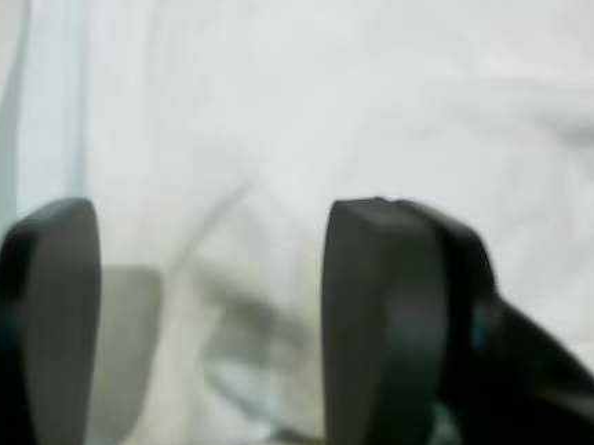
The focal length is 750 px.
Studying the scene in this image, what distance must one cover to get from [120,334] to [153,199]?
3.5 cm

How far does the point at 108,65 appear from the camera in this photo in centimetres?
18.6

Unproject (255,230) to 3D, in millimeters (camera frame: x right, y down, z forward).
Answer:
(-11, 3, 199)

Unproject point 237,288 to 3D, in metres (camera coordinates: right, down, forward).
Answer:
(-0.016, 0.018, 0.196)

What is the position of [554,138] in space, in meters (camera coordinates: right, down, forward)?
(0.096, -0.030, 0.294)

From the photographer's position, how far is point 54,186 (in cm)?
17.2

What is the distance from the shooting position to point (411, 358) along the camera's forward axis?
8.6cm

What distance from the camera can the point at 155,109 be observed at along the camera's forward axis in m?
0.19

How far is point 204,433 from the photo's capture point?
0.18m

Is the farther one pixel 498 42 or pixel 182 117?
pixel 498 42

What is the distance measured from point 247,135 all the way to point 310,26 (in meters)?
0.04

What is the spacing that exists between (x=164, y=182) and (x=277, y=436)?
73 mm

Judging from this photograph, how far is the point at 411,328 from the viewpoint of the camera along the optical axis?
86 millimetres

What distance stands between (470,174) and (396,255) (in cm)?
17.7

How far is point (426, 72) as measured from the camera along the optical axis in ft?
0.85

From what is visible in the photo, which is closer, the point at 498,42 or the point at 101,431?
the point at 101,431

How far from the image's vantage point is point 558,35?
31.8 centimetres

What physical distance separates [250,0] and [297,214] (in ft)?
0.20

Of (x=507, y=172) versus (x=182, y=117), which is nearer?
(x=182, y=117)

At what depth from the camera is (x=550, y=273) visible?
282 mm

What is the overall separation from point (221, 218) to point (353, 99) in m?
0.07
